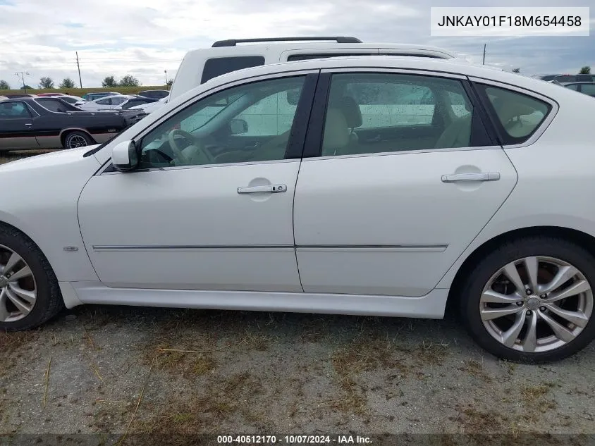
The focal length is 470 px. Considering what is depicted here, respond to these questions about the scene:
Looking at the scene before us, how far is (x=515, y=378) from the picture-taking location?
8.34 feet

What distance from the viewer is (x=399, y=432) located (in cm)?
219

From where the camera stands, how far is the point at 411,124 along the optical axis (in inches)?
102

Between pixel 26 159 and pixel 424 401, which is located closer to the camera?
pixel 424 401

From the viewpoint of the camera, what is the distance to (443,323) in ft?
10.3

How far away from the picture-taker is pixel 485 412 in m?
2.29

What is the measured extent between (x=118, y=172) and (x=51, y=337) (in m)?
1.22

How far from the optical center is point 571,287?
251 centimetres

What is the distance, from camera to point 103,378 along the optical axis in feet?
8.67

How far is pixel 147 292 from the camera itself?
293 cm

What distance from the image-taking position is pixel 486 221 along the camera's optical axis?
2406 millimetres

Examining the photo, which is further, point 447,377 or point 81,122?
point 81,122

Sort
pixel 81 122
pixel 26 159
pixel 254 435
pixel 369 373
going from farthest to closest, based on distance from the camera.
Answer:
pixel 81 122 → pixel 26 159 → pixel 369 373 → pixel 254 435

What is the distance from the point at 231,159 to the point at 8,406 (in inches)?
68.7

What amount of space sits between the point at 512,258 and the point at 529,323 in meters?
0.41

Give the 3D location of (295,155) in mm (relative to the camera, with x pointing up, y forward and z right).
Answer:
(372, 2596, -14)

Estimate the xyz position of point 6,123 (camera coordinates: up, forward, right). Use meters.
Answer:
(2.22, 10.56, -6.50)

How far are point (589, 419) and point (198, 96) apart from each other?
2.61 metres

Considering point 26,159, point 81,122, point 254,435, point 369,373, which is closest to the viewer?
point 254,435

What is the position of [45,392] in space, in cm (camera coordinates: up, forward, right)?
(-91, 255, -136)

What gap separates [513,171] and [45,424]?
2.63 meters

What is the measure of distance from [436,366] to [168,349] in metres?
1.59

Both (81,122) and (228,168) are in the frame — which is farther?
(81,122)
